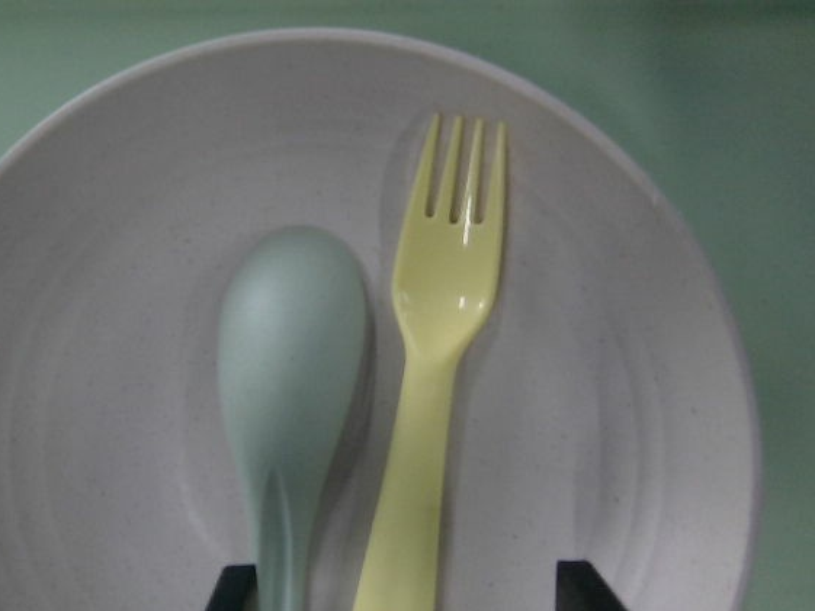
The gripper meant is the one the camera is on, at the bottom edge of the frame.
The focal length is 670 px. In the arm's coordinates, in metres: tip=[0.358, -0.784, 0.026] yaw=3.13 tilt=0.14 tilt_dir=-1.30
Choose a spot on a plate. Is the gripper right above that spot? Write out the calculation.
Plate: pixel (69, 515)
Spot straight below the gripper: (404, 588)
Offset right in the image ≈ -0.085 m
Offset up in the image ≈ 0.018 m
Image right, in the arm's axes = (cos(yaw), sin(yaw)) = (cos(3.13), sin(3.13)) = (-1.000, 0.012)
Image up, in the arm's axes = (-sin(yaw), cos(yaw)) = (-0.012, -1.000)
Move = offset right × image right + offset up × image up = -0.085 × (-1.000, 0.012) + 0.018 × (-0.012, -1.000) = (0.085, -0.019) m
Target = tip + move = (0.358, -0.784) + (0.085, -0.019) = (0.443, -0.803) m
Length of the move = √(0.085² + (-0.019)²) = 0.087 m
Lined up (within 0.02 m)? 0.087 ≥ 0.02, so no
